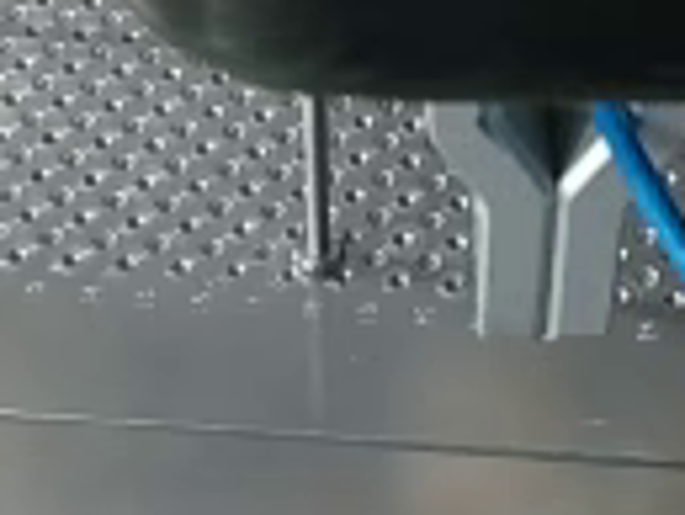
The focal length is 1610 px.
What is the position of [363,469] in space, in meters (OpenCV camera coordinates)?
(0.007, 0.070, 0.535)

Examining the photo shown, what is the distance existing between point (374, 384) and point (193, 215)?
10.3 cm

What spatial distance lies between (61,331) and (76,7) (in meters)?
0.17

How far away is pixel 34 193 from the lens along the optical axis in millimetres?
615

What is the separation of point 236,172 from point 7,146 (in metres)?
0.09

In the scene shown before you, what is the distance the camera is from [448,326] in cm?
57.3

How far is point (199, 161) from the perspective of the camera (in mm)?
626

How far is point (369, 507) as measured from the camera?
52.7cm

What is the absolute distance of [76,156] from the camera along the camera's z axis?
0.63 metres

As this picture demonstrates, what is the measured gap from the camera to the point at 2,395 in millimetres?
556

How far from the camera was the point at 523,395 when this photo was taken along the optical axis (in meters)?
0.55

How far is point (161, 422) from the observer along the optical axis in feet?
1.80

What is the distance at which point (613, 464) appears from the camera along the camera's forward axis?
53.6cm

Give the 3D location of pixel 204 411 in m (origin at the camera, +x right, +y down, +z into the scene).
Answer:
(-0.047, 0.052, 0.551)

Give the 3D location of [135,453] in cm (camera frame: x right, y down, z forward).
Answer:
(-6.8, 6.5, 54.0)
